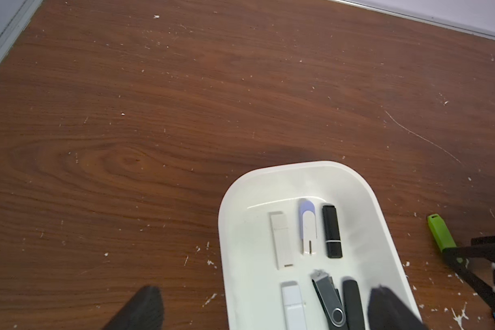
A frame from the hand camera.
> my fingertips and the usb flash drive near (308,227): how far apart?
23 cm
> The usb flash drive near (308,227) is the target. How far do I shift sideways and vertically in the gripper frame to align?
right: 5 cm / down: 14 cm
